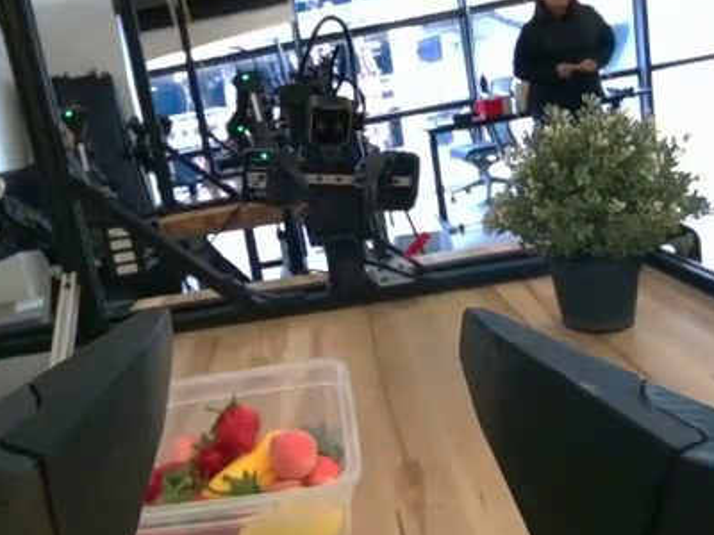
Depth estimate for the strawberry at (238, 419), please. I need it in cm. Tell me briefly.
Its depth is about 41.8 centimetres.
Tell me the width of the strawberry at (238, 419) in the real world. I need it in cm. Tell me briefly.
3.3 centimetres, roughly.
